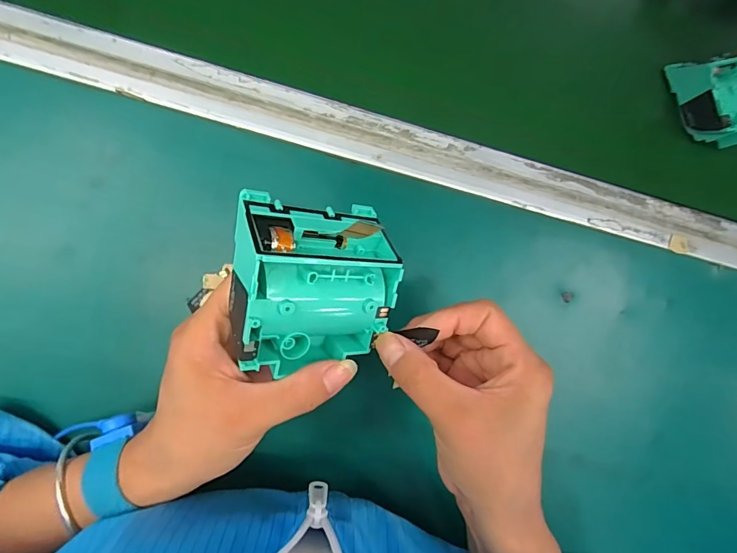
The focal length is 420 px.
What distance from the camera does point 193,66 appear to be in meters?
0.31

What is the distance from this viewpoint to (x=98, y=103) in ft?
0.97

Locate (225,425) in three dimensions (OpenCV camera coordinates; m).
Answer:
(-0.066, 0.070, 0.202)

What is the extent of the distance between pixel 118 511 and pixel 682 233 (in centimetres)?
42.8

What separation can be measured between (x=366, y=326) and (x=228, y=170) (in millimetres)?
167

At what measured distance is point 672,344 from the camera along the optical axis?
34.6cm

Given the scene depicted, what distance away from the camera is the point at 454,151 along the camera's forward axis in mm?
320

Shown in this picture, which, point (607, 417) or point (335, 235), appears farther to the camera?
point (607, 417)

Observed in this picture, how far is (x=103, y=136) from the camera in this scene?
0.29m

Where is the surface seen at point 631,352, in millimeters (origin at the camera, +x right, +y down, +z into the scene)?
(213, 61, 331)

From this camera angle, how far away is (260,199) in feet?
0.65

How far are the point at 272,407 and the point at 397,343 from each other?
2.64 inches

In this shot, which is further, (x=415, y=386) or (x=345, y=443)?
(x=345, y=443)

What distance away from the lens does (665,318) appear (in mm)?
335

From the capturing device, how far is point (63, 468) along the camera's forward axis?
0.23m

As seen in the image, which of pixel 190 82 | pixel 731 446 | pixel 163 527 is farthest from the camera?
pixel 731 446

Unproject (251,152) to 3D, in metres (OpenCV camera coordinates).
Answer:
(-0.083, -0.089, 0.309)

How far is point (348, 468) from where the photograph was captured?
1.015ft

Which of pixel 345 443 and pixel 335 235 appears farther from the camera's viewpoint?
pixel 345 443

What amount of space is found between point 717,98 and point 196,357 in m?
0.40

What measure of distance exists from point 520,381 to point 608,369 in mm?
174

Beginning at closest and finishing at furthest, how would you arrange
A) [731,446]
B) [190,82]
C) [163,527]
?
[163,527] < [190,82] < [731,446]

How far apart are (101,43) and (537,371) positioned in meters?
0.35
